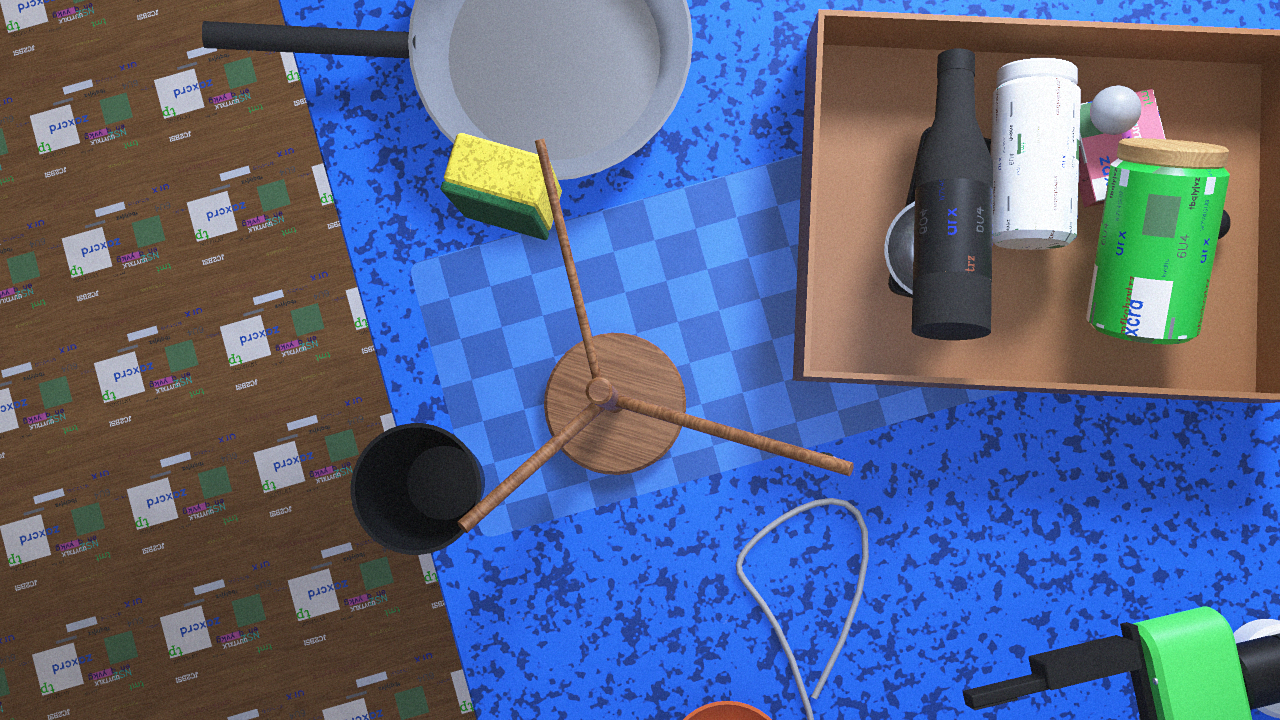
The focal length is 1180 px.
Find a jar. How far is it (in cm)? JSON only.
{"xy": [1158, 240], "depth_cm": 91.7}
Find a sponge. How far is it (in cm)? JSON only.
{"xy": [499, 186], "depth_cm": 71.0}
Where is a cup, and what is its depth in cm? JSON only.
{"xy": [415, 488], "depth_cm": 91.4}
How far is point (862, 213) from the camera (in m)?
1.028
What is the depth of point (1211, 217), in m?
0.914
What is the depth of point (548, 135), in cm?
103.4
